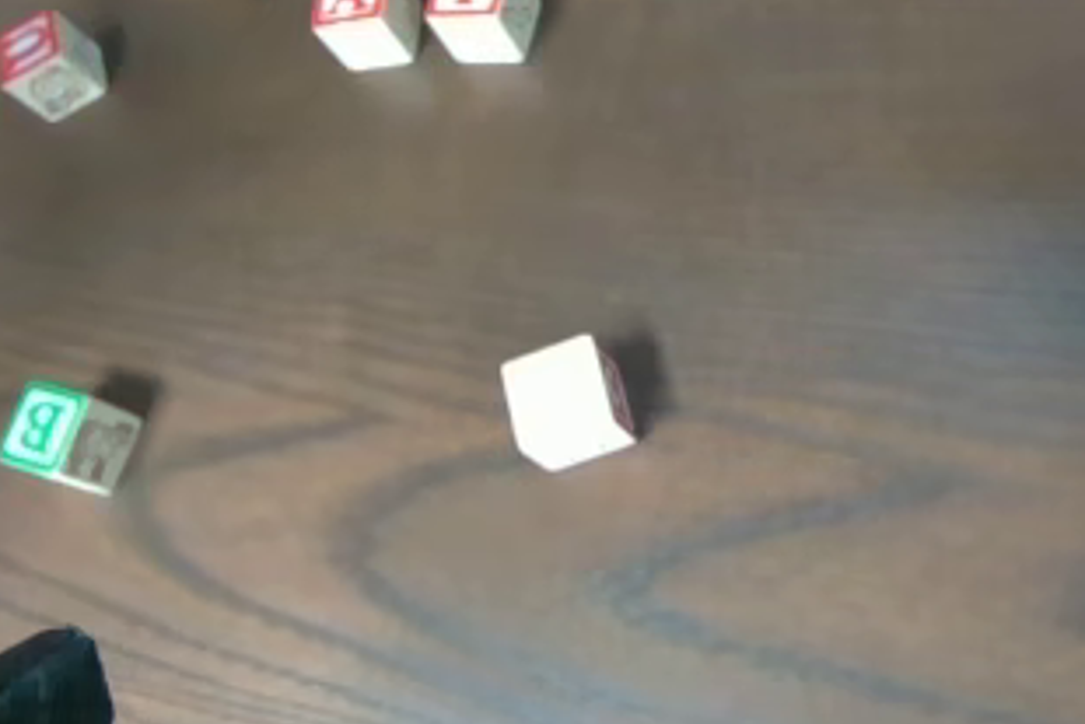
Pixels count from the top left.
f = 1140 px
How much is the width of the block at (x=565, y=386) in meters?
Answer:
0.035 m or so.
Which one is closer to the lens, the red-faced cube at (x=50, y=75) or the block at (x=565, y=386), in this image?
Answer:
the block
